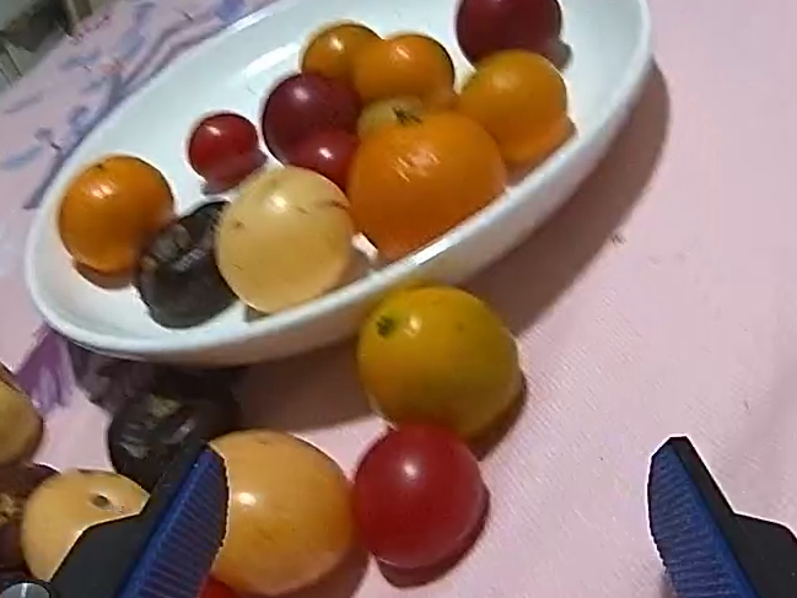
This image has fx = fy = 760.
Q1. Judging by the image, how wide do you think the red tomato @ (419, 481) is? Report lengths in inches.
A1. Probably around 1 inch.

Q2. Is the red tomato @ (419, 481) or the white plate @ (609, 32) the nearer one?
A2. That's the red tomato.

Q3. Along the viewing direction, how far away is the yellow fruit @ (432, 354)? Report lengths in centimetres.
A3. The yellow fruit @ (432, 354) sits about 17 centimetres away.

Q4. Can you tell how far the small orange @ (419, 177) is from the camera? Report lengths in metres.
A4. It's 0.20 metres away.

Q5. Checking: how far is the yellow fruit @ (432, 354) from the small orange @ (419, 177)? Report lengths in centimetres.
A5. Roughly 6 centimetres in a straight line.

